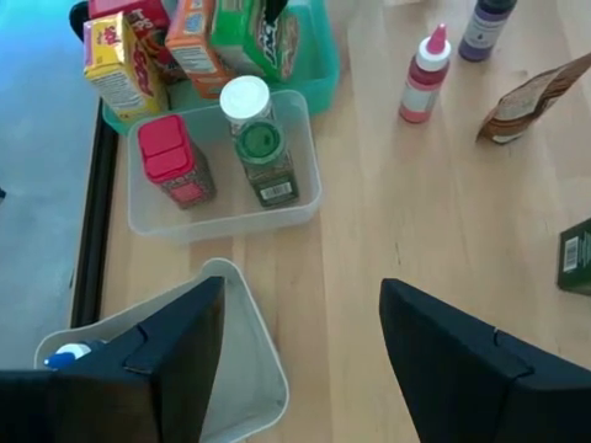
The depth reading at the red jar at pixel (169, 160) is 36.6 cm.
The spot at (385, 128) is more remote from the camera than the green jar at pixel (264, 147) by 11.5 cm.
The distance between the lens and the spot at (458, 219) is 41.0 cm.
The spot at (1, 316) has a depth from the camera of 128.4 cm.
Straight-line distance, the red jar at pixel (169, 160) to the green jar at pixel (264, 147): 9.7 cm.
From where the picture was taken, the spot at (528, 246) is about 39.5 cm away.
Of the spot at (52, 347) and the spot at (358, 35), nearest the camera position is the spot at (52, 347).
